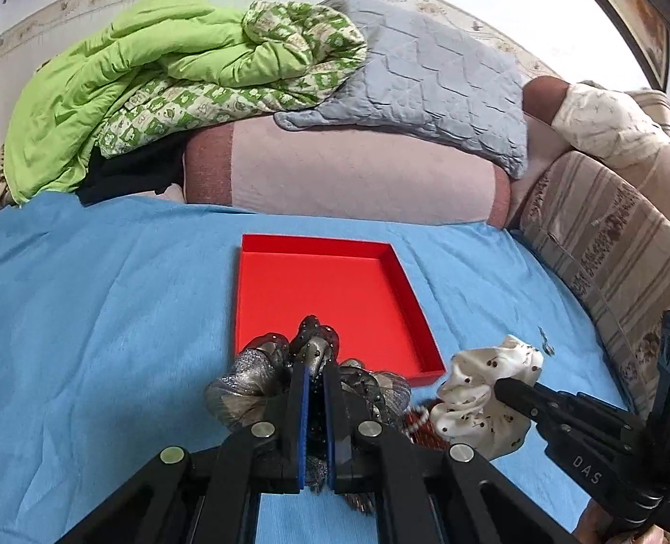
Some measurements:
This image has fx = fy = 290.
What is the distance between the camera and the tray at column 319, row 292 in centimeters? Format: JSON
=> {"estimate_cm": 40.1}
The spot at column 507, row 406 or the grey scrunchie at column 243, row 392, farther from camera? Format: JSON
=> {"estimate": "spot at column 507, row 406"}
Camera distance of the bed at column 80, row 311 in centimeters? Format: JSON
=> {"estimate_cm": 27.0}
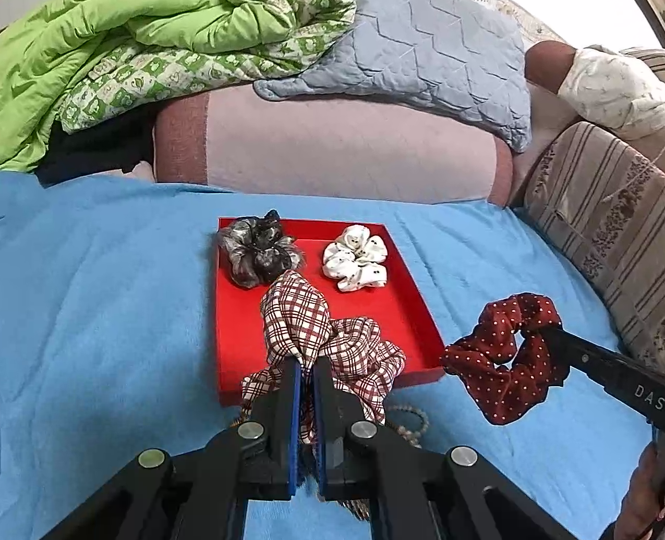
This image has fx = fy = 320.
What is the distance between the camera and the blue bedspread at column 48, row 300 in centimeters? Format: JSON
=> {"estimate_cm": 25.7}
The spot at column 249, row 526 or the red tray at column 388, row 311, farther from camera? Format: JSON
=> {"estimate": "red tray at column 388, row 311"}
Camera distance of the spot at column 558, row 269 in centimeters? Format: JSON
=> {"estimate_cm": 57.4}
